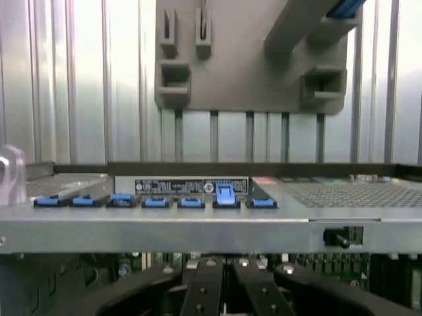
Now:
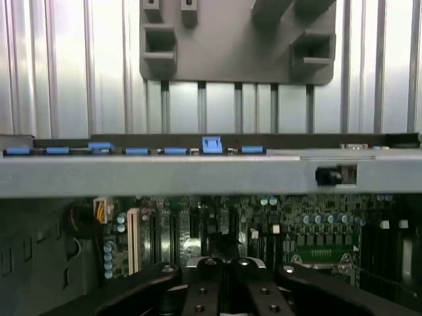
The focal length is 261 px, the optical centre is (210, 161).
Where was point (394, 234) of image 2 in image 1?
[403, 265]
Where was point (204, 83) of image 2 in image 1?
[217, 112]
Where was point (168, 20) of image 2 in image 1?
[183, 52]
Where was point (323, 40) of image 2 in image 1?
[334, 74]
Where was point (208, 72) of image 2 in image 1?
[220, 102]
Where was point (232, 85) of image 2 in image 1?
[244, 113]
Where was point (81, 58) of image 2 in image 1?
[99, 88]
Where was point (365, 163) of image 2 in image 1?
[371, 225]
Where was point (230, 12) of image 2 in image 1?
[243, 43]
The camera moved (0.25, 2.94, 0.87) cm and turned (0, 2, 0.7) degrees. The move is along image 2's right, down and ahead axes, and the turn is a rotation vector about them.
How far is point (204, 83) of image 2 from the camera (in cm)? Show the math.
Match in image 1: (217, 112)
Lens distortion: small
Without the rotation = (217, 112) rotated by (0, -2, -0.7) degrees = (207, 112)
Shift in y = 112 - 83 = 29 px
Pixels from centre = 112 - 161 = -49 px
Depth = (focal length * move down - pixels from centre * move ahead) / shift = (261 * 2.94 - (-49) * 0.87) / 29 = (767.34 - (-42.63)) / 29 = 809.97 / 29 = 27.9 cm
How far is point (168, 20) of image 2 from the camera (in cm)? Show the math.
Match in image 1: (183, 52)
Lens distortion: small
Without the rotation = (183, 52) rotated by (0, -2, -0.7) degrees = (172, 52)
Shift in y = 52 - 20 = 32 px
Pixels from centre = 52 - 161 = -109 px
Depth = (focal length * move down - pixels from centre * move ahead) / shift = (261 * 2.94 - (-109) * 0.87) / 32 = (767.34 - (-94.83)) / 32 = 862.17 / 32 = 26.9 cm
